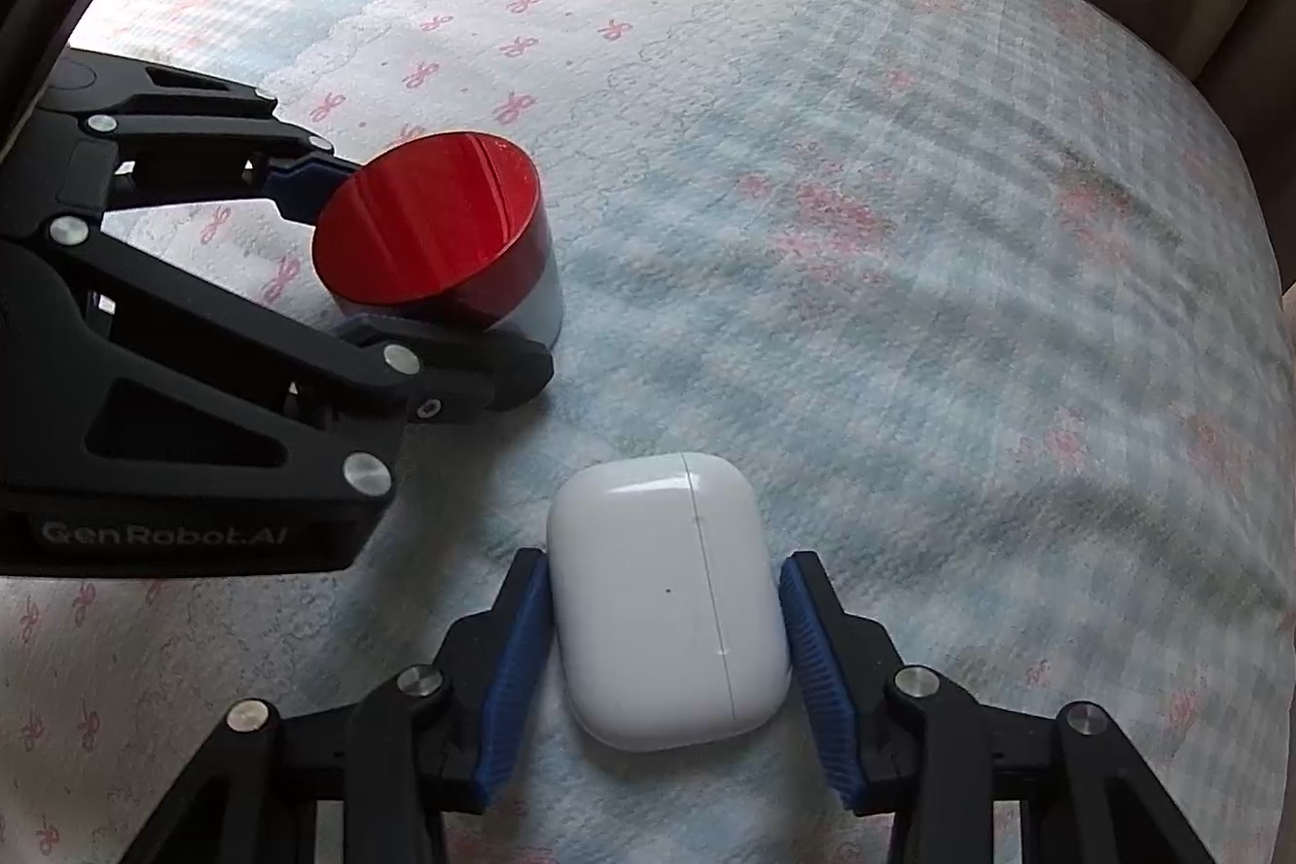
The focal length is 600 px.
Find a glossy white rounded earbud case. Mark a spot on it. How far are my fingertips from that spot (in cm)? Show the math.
Where the fingertips would meet: at (668, 582), depth ≈ 12.9 cm
Glossy white rounded earbud case: at (669, 623), depth ≈ 10.2 cm
Forward = object depth − fingertip depth = 10.2 − 12.9 = -2.7 cm
Right of the fingertips ≈ 0.0 cm
Down from the fingertips ≈ 0.0 cm
Total distance = √(forward² + right² + down²) = √((-2.7)² + 0.0² + 0.0²) = 2.7 cm
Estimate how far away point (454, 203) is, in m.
0.111
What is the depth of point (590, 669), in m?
0.100
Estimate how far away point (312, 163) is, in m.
0.116
